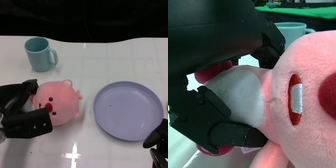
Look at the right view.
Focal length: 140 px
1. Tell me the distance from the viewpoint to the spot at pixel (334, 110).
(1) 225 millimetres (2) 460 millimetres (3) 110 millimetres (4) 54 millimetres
4
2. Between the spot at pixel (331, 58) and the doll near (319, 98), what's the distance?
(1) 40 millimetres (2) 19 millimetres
2
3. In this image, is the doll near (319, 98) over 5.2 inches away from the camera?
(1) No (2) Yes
1
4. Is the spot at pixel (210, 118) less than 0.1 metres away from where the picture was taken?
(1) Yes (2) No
1
